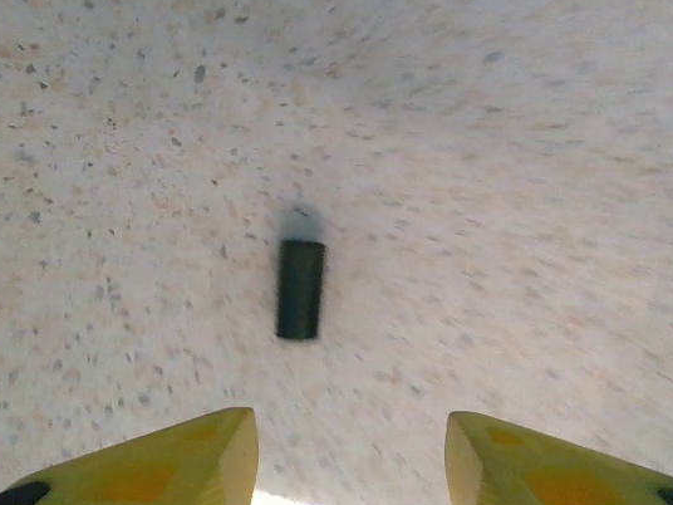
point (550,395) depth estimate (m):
0.18
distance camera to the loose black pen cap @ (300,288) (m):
0.15
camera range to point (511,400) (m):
0.18
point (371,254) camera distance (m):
0.17
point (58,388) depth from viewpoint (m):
0.16
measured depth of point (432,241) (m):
0.17
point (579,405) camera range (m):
0.18
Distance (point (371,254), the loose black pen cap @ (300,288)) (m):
0.03
